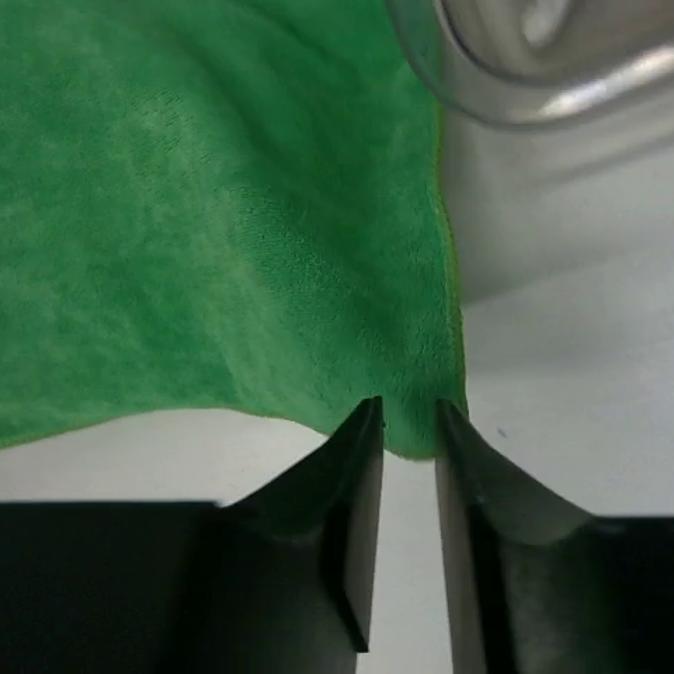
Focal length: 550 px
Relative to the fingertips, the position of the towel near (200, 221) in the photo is higher.
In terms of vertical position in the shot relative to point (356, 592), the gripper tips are further up.
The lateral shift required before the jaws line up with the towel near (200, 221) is 0.089 meters to the left.
